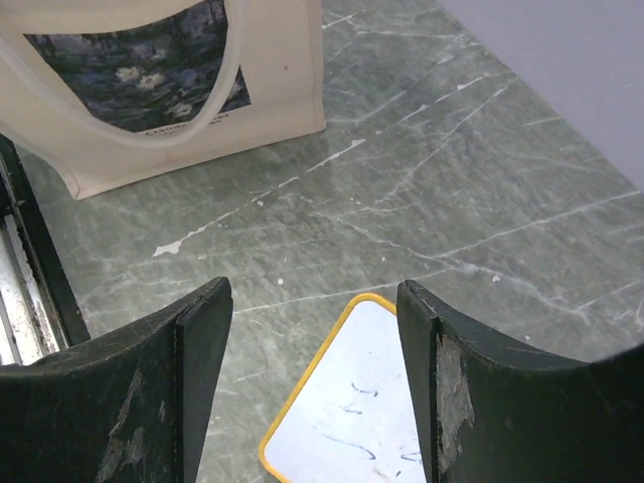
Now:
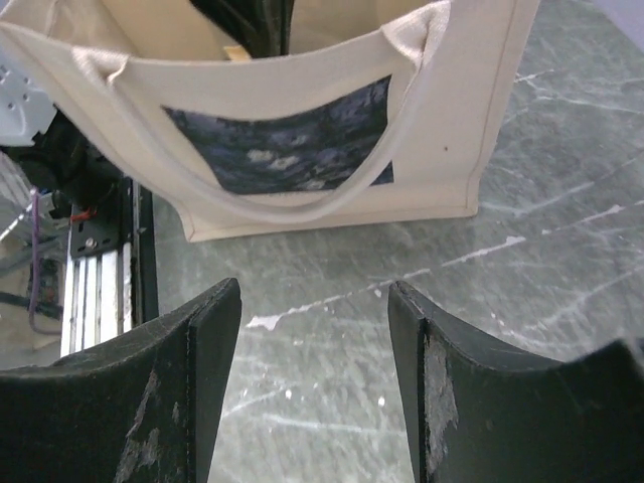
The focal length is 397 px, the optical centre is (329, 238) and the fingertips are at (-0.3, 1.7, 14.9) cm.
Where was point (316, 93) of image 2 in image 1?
[163, 1]
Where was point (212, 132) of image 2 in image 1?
[80, 54]
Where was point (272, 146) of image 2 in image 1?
[136, 60]
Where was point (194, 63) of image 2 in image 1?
out of view
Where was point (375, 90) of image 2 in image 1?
[214, 7]
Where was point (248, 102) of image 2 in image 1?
[106, 12]
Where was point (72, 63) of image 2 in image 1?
out of view
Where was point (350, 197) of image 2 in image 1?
[218, 127]
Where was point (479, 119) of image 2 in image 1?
[304, 37]
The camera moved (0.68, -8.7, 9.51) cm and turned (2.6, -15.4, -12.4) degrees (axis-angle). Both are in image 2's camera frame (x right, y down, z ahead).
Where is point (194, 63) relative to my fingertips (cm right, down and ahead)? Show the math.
Match in image 1: out of view, so can't triangulate
Estimated depth ≈ 21.9 cm
Right of the camera = (x − centre x) × depth ÷ focal length = (194 − 329) × 21.9 ÷ 397 = -7.4 cm
Down from the camera = (y − centre y) × depth ÷ focal length = (63 − 238) × 21.9 ÷ 397 = -9.7 cm
Offset = (right, down, depth) − fingertips = (-7.4, -9.7, 21.9) − (-0.3, 1.7, 14.9) = (-7.1, -11.4, 7.0) cm
Between the fingers? no
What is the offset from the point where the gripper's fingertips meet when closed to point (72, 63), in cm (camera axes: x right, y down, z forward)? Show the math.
Match in image 1: out of view, so can't triangulate
Estimated depth ≈ 24.8 cm
Right of the camera ≈ -16.3 cm
Down from the camera ≈ -11.1 cm
Offset = (right, down, depth) − fingertips = (-16.3, -11.1, 24.8) − (-0.3, 1.7, 14.9) = (-16.0, -12.8, 9.9) cm
Between the fingers? no
